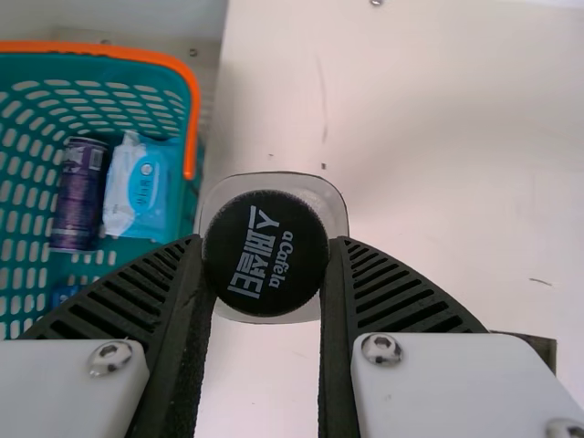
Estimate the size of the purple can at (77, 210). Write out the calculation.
Actual size ~ 15.0 cm
Edges: (71, 251), (90, 139)
Apparent size = sqrt((90 - 71)**2 + (251 - 139)**2) = 114 px
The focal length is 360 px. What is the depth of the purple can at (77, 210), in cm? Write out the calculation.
Depth = focal length * actual size / apparent size = 360 * 15.0 / 114 = 47.4 cm
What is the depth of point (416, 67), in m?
0.401
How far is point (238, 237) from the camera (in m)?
0.109
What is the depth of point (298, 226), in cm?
10.9
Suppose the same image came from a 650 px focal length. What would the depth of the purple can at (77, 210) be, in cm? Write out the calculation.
Depth = focal length * actual size / apparent size = 650 * 15.0 / 114 = 85.5 cm
